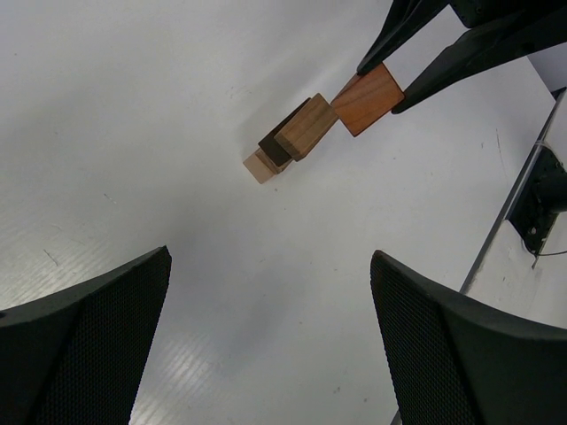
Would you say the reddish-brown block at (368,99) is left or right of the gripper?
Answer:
Confirmed: right.
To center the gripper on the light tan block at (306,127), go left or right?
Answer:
I'd say right.
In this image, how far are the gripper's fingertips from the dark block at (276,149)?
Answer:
Around 17.9 cm to the dark block at (276,149).
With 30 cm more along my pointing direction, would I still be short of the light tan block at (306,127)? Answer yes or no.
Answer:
No
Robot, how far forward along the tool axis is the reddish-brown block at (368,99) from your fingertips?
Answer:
12.1 cm or so.
